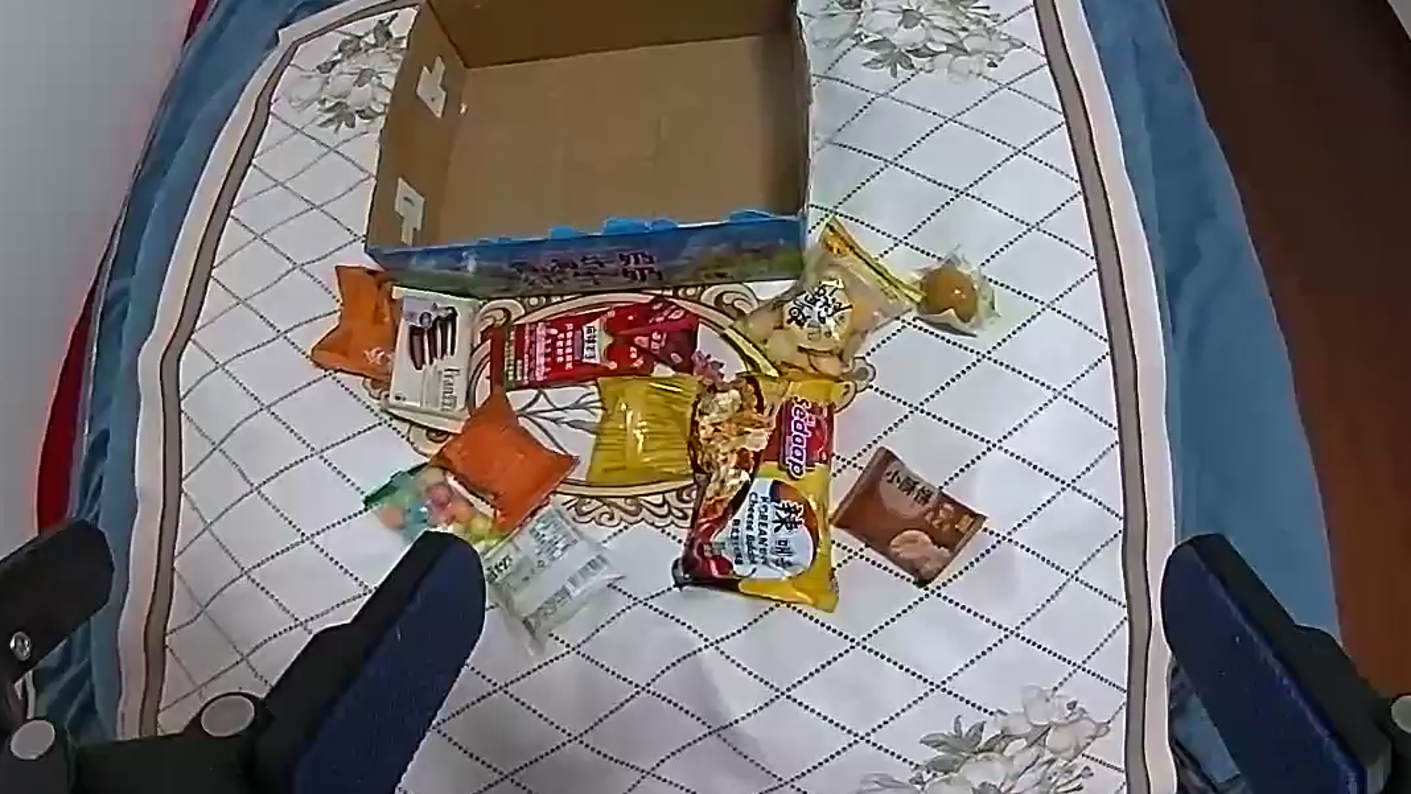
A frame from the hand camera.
**Question:** To slide the brown packet at (x=908, y=513) until it touches the yellow packet at (x=637, y=427), which way, right or left, must the brown packet at (x=908, y=513) be pushed as seen in the image?
**Answer:** left

**Question:** If objects are stored in an array ordered by image column, with index 0 at the left, which gets index 0: the yellow packet at (x=637, y=427) or the brown packet at (x=908, y=513)?
**Answer:** the yellow packet

